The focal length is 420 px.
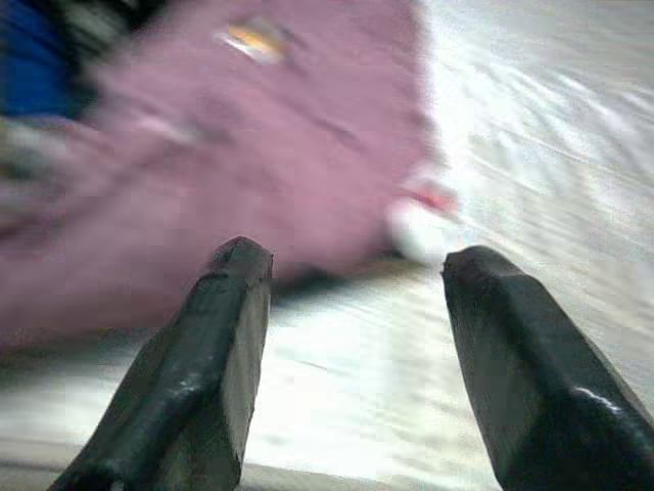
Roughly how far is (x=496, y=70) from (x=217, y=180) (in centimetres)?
55.4

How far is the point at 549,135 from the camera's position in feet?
1.580

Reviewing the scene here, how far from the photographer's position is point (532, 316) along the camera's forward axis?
0.216 ft

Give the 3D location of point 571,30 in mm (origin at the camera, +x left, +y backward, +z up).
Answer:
(-490, -828, 417)

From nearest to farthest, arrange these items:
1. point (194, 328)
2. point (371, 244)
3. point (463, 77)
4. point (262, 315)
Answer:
point (194, 328), point (262, 315), point (371, 244), point (463, 77)

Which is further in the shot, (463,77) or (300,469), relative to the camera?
(463,77)

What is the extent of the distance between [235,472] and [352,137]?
0.346 m

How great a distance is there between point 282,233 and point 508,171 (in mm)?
277

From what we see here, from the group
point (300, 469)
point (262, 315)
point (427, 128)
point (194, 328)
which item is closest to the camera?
point (194, 328)

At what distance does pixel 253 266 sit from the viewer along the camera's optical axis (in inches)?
3.24

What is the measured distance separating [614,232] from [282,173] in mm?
290

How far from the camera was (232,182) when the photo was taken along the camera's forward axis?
0.819ft

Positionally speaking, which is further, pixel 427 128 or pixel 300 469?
pixel 427 128

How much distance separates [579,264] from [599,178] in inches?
5.76

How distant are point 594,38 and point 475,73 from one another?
1.217 feet

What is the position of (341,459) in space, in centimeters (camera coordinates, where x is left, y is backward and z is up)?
(-0.8, -21.2, -11.3)

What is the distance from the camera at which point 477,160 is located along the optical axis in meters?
0.433

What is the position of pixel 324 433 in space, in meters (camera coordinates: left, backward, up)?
(0.001, -0.222, -0.103)

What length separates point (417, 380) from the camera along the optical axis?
0.806 ft

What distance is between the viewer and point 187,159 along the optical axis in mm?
246

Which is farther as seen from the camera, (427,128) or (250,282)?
(427,128)

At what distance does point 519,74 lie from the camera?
0.624 meters

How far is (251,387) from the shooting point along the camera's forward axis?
0.078m
